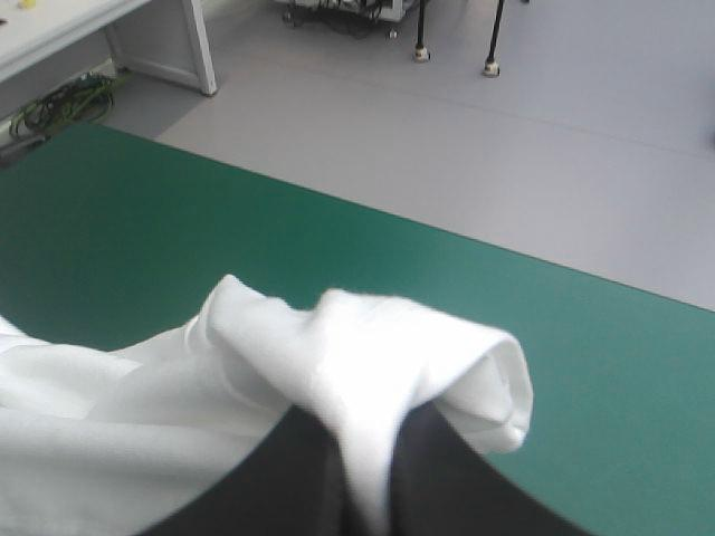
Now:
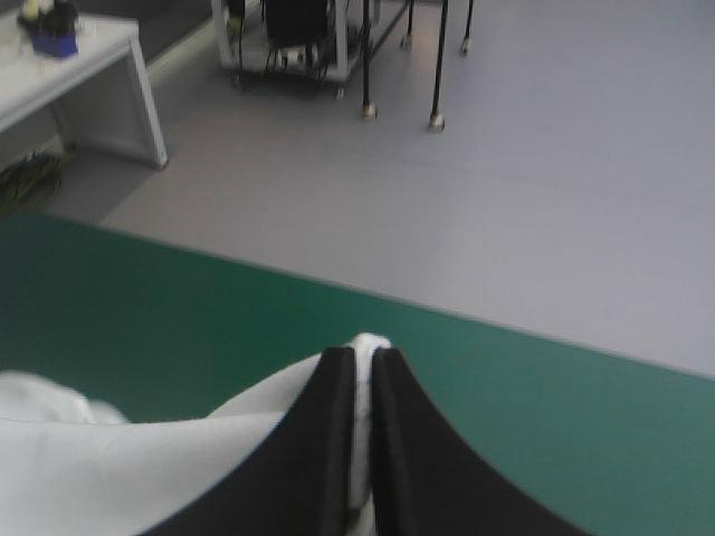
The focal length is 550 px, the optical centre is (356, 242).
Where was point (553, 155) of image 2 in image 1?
[613, 112]
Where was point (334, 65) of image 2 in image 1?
[389, 5]
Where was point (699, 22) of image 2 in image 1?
out of view
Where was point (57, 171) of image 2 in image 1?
[110, 92]
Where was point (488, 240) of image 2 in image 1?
[535, 195]
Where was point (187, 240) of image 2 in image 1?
[232, 172]
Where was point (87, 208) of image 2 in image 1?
[137, 132]
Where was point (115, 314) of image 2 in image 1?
[169, 228]
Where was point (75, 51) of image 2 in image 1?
out of view
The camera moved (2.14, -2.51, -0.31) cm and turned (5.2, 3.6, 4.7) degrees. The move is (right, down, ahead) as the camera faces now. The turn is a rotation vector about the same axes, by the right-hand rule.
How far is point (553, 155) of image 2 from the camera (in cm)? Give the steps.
In image 1: (613, 112)
Lens distortion: small
With the camera's turn undone = (613, 112) rotated by (-5.2, -3.6, -4.7) degrees = (559, 148)
Disparity in y = 148 - 155 = -7 px, too small to triangulate
Depth ~ 249.0 cm
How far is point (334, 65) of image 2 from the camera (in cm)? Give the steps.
In image 1: (389, 5)
Lens distortion: small
With the camera's turn undone = (389, 5) rotated by (-5.2, -3.6, -4.7) degrees = (337, 62)
Disparity in x = 337 - 334 = 3 px, too small to triangulate
Depth ~ 296.3 cm
